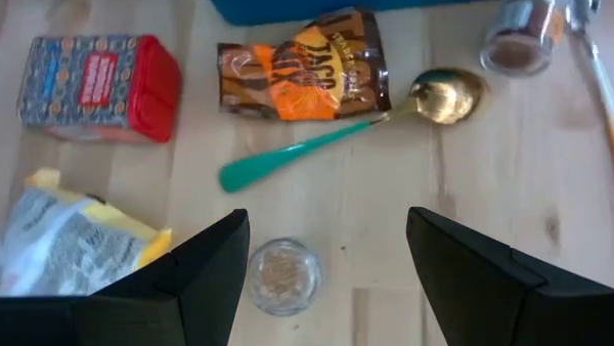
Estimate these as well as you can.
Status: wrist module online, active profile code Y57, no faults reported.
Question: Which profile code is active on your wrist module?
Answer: Y57

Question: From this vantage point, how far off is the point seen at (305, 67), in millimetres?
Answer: About 227 millimetres

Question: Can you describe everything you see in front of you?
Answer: I see a light wooden surface with a spoon that has a green handle and a golden bowl, a brown and orange packet, and a red and blue patterned box. There is also a white and yellow packet on the left, a small clear round container between my black gripper fingers, and another small clear container at the top right. Part of a blue object shows at the top edge.

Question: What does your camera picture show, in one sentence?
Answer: It shows a wooden tabletop scattered with packets, a patterned box, small clear containers and a green-handled spoon, with two black gripper fingers in the foreground.

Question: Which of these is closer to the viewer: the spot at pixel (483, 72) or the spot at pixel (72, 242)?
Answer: The spot at pixel (72, 242)

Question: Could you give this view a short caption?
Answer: Gripper above assorted tabletop items

